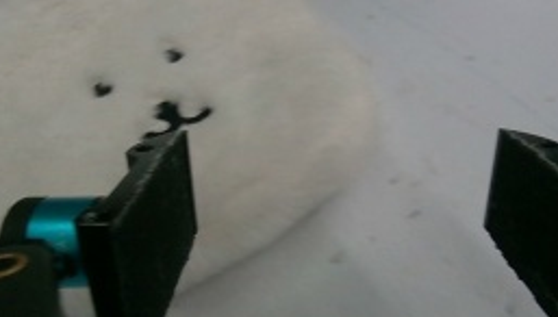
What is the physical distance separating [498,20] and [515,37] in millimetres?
13

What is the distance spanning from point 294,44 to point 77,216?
11.1 centimetres

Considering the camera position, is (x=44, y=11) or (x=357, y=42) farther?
(x=357, y=42)

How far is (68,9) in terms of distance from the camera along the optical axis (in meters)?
0.179

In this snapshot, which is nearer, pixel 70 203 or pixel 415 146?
pixel 70 203

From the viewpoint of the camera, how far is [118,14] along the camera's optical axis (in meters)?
0.180

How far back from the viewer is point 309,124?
0.499 ft

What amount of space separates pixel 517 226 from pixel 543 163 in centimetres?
1.6

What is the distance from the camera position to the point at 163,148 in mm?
96

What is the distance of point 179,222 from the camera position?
0.321 feet

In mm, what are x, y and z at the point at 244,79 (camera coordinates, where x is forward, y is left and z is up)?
(165, 12, 27)

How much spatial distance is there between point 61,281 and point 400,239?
10.8 centimetres

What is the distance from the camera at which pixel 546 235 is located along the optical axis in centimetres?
8.6

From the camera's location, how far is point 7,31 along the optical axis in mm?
173

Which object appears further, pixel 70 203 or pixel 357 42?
pixel 357 42

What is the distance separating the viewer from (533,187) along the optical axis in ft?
0.297

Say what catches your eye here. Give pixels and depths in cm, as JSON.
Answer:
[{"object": "plush", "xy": [61, 113], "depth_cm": 15.8}]

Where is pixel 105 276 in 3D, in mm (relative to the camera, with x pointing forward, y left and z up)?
(73, 27, -18)
